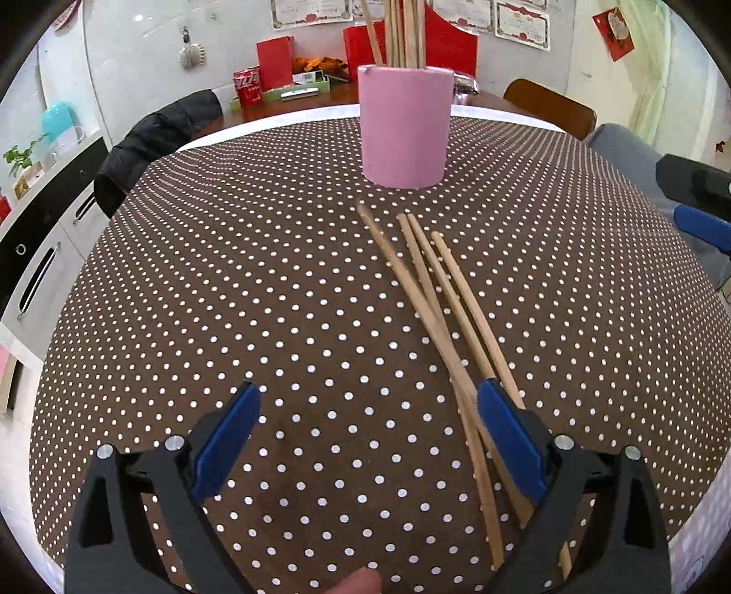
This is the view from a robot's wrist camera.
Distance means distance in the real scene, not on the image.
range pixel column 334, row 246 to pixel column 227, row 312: 8.4 cm
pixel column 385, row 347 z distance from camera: 14.5 cm
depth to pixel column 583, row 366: 12.8 cm
